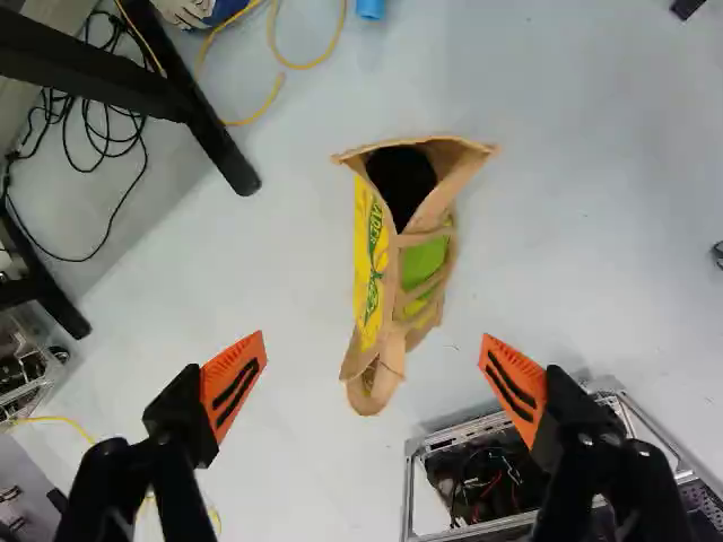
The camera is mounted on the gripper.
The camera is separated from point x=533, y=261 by 65.5 centimeters.
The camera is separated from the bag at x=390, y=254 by 41.2 centimeters.
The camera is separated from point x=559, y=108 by 56.4 centimeters.
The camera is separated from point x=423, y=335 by 63.4 centimeters.
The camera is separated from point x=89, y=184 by 80.7 centimeters.
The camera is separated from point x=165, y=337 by 91.3 centimeters.
